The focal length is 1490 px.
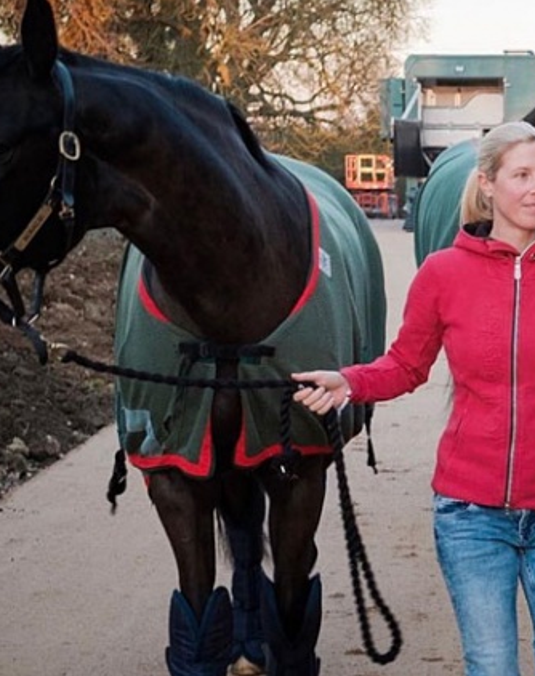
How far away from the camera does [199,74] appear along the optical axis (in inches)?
889

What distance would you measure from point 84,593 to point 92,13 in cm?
1553

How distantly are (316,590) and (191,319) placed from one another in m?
0.91

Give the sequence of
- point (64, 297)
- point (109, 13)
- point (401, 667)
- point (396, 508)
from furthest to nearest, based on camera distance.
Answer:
point (109, 13) > point (64, 297) > point (396, 508) > point (401, 667)

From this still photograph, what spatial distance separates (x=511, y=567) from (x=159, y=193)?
114 centimetres

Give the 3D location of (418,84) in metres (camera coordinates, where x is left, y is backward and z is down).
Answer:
(-2.55, -25.23, -4.27)

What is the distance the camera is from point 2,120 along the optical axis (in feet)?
10.2

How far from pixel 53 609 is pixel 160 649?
0.66m

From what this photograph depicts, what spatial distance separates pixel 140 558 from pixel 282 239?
9.27ft

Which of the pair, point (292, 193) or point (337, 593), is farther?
point (337, 593)

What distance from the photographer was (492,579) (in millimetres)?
3193

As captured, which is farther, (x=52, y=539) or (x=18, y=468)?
(x=18, y=468)

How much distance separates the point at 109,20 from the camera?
818 inches

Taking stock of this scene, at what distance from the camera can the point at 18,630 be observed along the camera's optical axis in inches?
208

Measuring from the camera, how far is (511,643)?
10.5ft

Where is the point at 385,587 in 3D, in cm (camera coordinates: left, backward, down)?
(-45, -575, 96)

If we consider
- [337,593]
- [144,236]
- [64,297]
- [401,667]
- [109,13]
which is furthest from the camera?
[109,13]

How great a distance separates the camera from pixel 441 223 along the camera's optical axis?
6.74 metres

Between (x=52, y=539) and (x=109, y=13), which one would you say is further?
(x=109, y=13)

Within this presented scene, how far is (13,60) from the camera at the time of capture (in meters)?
3.19

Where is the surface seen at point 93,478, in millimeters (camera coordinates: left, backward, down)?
(927, -7936, 748)

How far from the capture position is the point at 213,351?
3587 mm

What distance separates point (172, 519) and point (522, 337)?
1.06 metres
